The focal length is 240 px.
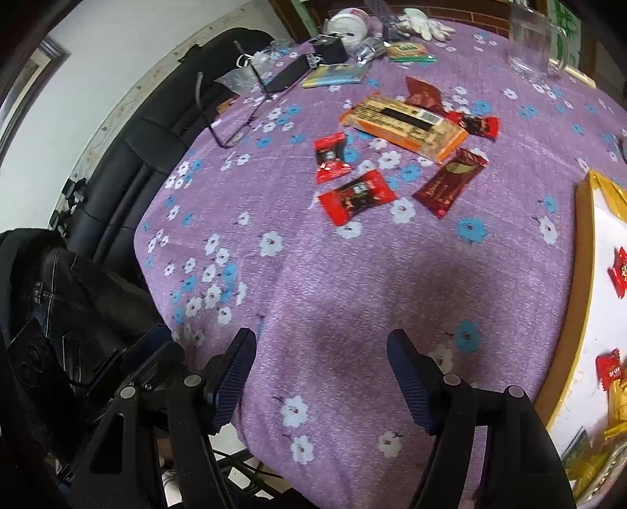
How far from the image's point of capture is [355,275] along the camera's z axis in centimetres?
19.4

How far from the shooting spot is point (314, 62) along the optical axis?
1.102ft

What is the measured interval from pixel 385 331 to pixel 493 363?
9.2 centimetres

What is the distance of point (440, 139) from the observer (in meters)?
0.19

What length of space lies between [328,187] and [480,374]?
217 millimetres

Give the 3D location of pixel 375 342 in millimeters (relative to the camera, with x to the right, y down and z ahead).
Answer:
(46, 56, 170)

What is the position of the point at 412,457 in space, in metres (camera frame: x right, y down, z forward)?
(0.074, 0.142, 0.126)

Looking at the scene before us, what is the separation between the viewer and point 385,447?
0.14m

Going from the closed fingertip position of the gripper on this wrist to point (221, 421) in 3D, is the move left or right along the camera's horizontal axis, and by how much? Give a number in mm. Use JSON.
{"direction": "left", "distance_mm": 32}

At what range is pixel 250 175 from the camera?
0.29 m

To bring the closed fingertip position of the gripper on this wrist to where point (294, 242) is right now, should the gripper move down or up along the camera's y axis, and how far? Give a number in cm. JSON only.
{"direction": "up", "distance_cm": 6.1}

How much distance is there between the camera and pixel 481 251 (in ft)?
0.53

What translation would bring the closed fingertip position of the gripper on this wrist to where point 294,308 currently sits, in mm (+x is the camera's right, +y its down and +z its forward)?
(-17, -2, 73)

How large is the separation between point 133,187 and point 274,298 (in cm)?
116.1

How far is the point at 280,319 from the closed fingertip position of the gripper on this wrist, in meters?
0.08

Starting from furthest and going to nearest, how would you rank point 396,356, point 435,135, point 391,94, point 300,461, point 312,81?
point 312,81 > point 391,94 > point 435,135 > point 300,461 > point 396,356

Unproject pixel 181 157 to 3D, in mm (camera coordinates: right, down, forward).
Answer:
(-662, -551, 979)

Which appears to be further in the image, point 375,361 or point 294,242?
point 294,242

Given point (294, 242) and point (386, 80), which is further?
point (386, 80)

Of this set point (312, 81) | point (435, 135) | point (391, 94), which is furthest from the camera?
point (312, 81)

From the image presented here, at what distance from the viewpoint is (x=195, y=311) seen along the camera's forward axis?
248 mm

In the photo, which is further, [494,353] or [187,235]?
[187,235]

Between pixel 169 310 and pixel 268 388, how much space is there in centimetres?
18.1

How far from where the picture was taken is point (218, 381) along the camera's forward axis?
72 mm

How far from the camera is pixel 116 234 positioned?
897 mm

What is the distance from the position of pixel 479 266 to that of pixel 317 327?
14.2 cm

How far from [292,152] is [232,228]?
0.399 ft
